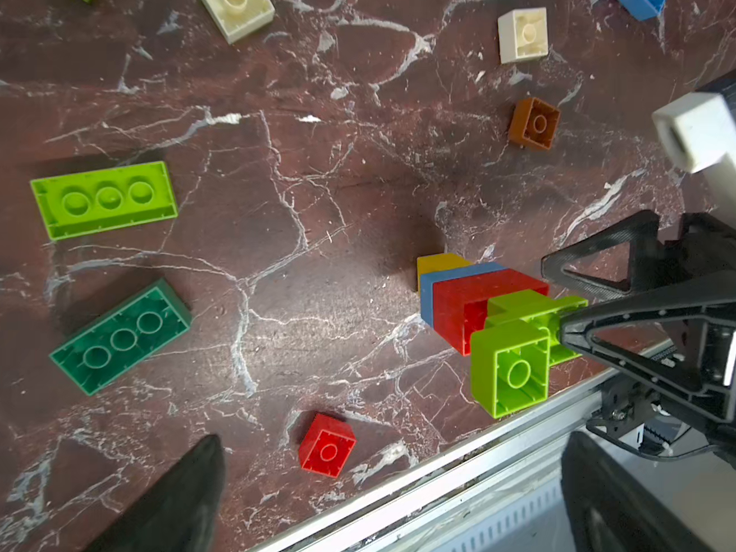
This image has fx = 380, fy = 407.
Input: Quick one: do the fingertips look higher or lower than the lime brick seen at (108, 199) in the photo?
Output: lower
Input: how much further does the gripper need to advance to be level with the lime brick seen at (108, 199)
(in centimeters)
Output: 14.2cm
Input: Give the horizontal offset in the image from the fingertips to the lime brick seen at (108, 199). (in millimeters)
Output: left: 166mm
